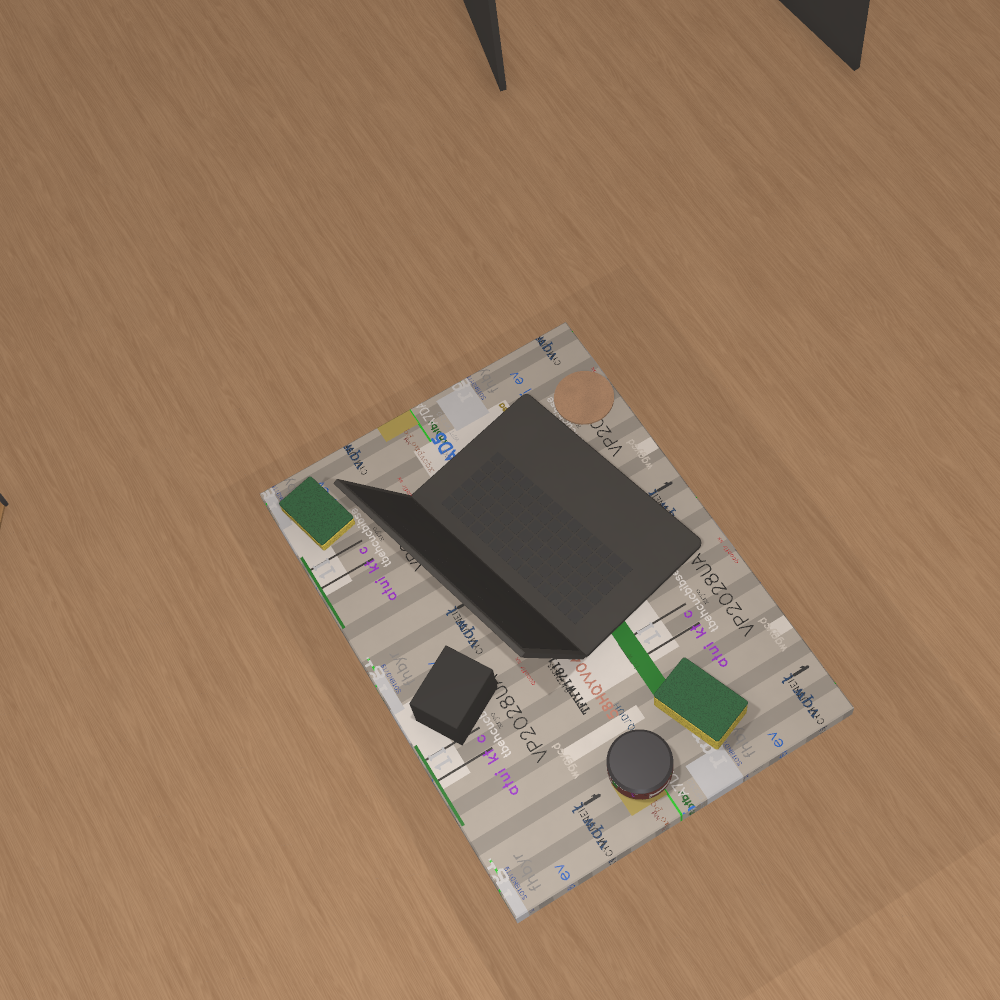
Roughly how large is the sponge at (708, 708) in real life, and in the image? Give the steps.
True size: about 10.7 cm
Endpoints: (666, 678), (734, 727)
Size in the image = sqrt((734 - 666)^2 + (727 - 678)^2) = 84 px
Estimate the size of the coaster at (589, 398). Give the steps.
True size: about 8.5 cm
Endpoints: (554, 398), (613, 398)
Size in the image = 613 - 554 = 59 px
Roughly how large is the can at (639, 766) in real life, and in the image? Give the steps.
True size: about 8.9 cm
Endpoints: (639, 729), (639, 799)
Size in the image = 799 - 729 = 70 px
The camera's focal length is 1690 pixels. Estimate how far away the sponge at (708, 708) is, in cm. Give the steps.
Depth = focal length * true size / size in the image = 1690 * 10.7 / 84 = 215.3 cm
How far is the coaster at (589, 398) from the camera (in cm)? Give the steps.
Depth = focal length * true size / size in the image = 1690 * 8.5 / 59 = 243.5 cm
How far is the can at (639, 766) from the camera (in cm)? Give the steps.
Depth = focal length * true size / size in the image = 1690 * 8.9 / 70 = 214.9 cm
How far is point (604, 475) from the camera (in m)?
2.359
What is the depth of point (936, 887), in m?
2.682
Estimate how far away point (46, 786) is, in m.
2.887
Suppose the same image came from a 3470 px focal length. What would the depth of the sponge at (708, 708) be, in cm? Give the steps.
Depth = focal length * true size / size in the image = 3470 * 10.7 / 84 = 442.0 cm
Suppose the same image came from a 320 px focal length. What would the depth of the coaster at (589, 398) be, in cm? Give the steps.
Depth = focal length * true size / size in the image = 320 * 8.5 / 59 = 46.1 cm
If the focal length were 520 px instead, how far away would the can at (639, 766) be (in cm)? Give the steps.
Depth = focal length * true size / size in the image = 520 * 8.9 / 70 = 66.1 cm
